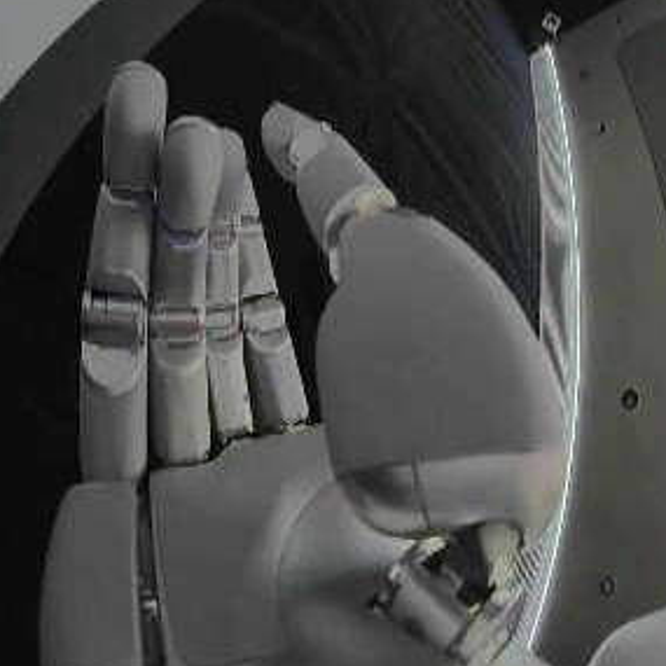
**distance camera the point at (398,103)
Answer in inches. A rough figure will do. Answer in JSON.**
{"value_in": 41}

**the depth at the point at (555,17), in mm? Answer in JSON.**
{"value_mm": 1922}

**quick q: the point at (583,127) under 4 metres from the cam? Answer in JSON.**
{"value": true}

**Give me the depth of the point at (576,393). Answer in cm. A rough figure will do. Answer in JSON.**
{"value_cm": 159}

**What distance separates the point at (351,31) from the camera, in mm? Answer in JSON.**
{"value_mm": 905}

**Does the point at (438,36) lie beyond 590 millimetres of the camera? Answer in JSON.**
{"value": true}

